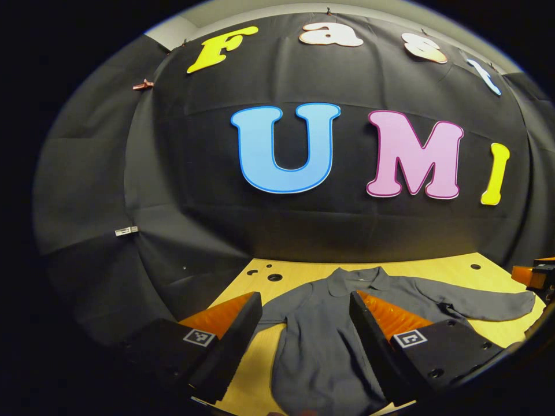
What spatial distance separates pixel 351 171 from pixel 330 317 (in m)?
0.46

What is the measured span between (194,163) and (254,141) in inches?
10.30

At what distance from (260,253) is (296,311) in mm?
363

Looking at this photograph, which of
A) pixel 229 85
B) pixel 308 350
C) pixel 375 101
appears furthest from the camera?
pixel 229 85

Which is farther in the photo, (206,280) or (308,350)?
(206,280)

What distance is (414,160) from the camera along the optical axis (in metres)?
0.41

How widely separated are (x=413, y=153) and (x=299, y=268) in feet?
1.99

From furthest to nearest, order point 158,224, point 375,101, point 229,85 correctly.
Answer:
point 158,224 > point 229,85 > point 375,101

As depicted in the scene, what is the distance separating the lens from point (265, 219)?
651mm

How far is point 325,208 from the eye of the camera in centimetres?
56.9

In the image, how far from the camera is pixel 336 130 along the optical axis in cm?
46.6

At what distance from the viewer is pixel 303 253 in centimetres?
68.2

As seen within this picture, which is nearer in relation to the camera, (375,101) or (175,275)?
(375,101)

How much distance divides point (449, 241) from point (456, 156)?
38.3 cm

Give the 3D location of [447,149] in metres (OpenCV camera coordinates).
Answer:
(0.507, -0.214, 0.361)

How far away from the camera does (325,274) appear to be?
61.2cm

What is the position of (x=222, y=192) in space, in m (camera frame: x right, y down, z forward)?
(-0.200, -0.063, 0.651)

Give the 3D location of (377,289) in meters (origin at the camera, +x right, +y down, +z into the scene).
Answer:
(0.297, 0.287, 0.453)

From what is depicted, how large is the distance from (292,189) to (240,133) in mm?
271

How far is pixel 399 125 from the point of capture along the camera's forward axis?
394mm

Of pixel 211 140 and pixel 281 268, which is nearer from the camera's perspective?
pixel 211 140

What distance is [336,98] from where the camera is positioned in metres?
0.43

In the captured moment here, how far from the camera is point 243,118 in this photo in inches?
20.81
